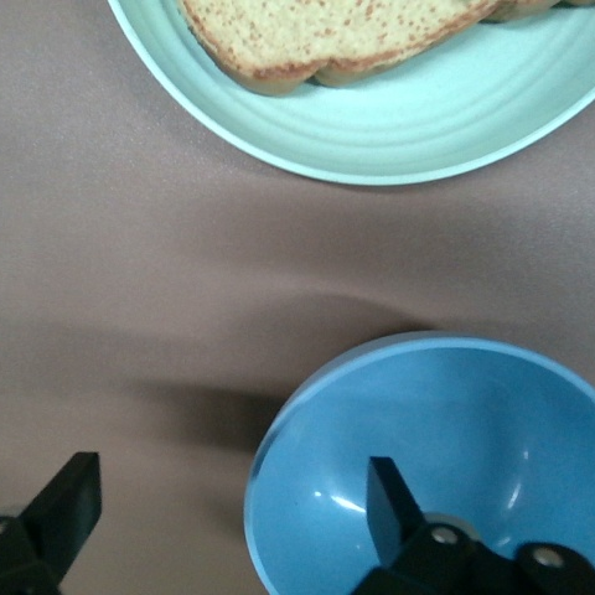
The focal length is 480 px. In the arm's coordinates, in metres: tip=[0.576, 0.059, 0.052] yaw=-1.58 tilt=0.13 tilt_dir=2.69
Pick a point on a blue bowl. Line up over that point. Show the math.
Blue bowl: pixel (503, 443)
Going straight down, the gripper lands at: (248, 412)
Error right in the picture ≈ 0.110 m
Error up in the picture ≈ -0.007 m
Picture right, in the arm's axes = (cos(yaw), sin(yaw)) = (cos(-1.58), sin(-1.58)) = (-0.009, -1.000)
Picture up, in the arm's axes = (-sin(yaw), cos(yaw)) = (1.000, -0.009)
Move = error right × picture right + error up × picture up = 0.110 × (-0.009, -1.000) + (-0.007) × (1.000, -0.009) = (-0.008, -0.110) m
Target = tip + move = (0.576, 0.059) + (-0.008, -0.110) = (0.568, -0.051) m
Distance to move = √((-0.008)² + (-0.110)²) = 0.110 m
Lined up already (within 0.02 m)? 0.110 ≥ 0.02, so no
